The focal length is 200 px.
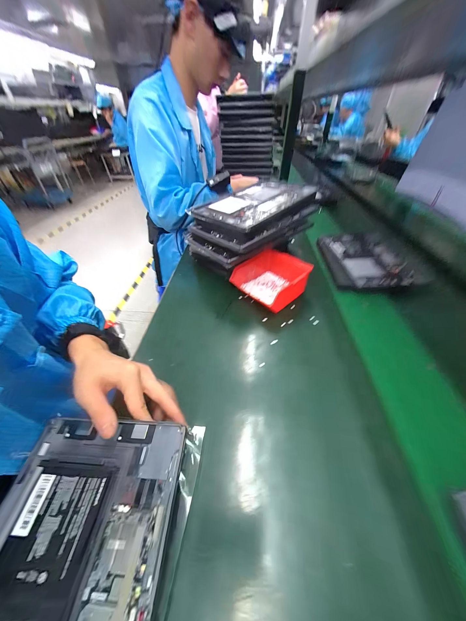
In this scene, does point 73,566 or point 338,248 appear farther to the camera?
point 338,248

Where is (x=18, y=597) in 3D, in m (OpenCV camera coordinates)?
(-0.172, 0.230, 0.163)

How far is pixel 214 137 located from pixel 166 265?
722 millimetres

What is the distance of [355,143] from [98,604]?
2748 millimetres

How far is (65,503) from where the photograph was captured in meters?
0.20

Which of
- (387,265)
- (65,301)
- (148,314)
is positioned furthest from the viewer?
(148,314)

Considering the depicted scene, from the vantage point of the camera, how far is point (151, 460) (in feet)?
0.71

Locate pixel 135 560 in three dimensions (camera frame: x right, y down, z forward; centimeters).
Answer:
(-8.2, 21.2, 17.2)

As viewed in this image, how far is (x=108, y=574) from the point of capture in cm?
16.9

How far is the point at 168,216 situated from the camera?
2.039 ft

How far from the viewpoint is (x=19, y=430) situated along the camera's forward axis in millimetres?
214

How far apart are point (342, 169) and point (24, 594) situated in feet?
7.54

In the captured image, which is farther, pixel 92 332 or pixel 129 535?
pixel 92 332

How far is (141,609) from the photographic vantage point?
0.15 metres

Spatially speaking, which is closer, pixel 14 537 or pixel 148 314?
pixel 14 537

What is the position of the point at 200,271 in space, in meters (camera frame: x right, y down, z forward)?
(-0.083, -0.102, 0.527)

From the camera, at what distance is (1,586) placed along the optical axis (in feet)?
0.55

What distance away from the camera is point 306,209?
450 millimetres

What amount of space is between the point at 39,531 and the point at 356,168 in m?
2.40

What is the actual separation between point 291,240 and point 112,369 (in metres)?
0.54

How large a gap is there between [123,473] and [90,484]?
0.03m

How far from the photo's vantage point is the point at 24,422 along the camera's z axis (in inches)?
8.65

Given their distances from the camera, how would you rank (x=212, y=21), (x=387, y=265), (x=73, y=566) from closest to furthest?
(x=73, y=566), (x=387, y=265), (x=212, y=21)
